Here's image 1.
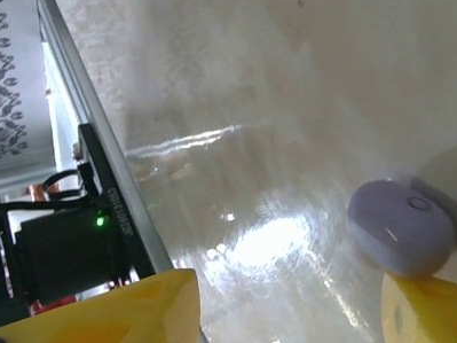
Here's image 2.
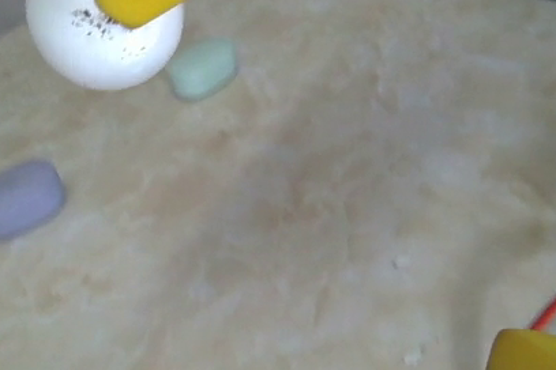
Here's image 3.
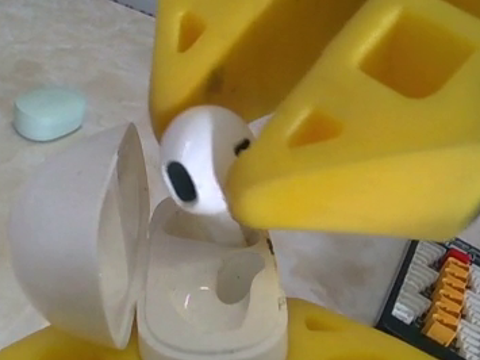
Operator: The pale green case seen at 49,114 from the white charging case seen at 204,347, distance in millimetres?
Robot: Roughly 360 mm
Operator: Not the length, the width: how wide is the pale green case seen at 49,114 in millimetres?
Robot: Roughly 54 mm
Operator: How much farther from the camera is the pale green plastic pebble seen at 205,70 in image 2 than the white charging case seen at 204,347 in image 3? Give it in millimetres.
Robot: 340 mm
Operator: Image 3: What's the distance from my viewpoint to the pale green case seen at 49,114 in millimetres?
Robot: Roughly 402 mm
